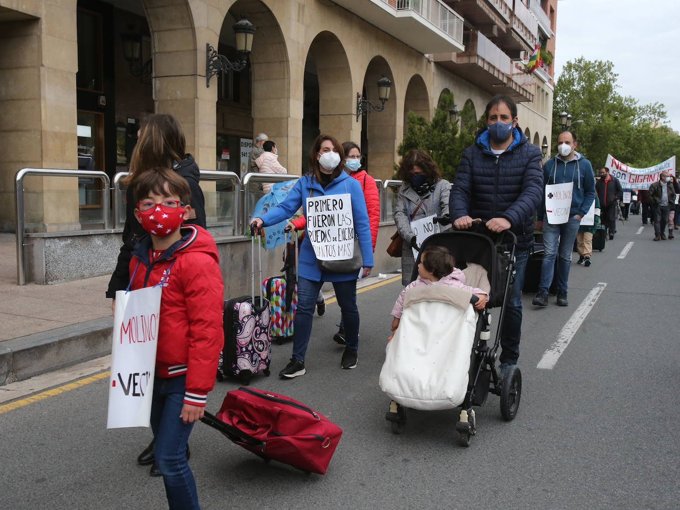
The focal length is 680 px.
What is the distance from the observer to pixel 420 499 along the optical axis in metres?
3.49

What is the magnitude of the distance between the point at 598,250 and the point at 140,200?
52.3ft

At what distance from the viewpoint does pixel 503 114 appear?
16.3ft

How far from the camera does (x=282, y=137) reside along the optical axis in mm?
18889

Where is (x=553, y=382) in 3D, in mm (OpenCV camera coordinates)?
(1764, 1050, 5654)

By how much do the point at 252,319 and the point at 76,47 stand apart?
931 cm

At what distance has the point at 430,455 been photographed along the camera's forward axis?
4077mm

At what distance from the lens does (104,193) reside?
889cm

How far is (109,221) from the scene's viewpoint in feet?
29.3

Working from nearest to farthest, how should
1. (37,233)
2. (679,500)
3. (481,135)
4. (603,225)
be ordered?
(679,500)
(481,135)
(37,233)
(603,225)

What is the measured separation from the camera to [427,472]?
3.83 meters

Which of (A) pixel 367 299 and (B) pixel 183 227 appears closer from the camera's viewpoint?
(B) pixel 183 227

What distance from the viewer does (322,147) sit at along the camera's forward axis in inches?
219

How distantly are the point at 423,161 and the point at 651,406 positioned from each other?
2879 mm

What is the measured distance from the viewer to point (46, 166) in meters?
12.2

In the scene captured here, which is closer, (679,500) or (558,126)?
(679,500)

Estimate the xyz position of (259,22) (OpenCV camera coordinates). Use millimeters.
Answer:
(-2128, -6166, 18085)

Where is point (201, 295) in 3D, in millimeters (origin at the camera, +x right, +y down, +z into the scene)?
(-569, 166, 2796)

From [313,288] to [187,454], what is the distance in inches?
81.0

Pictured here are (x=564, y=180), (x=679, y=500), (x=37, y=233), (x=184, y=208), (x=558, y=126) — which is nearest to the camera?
(x=184, y=208)

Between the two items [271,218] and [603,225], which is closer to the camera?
[271,218]

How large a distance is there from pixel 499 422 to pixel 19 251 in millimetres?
6017

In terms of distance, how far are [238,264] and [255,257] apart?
396 millimetres
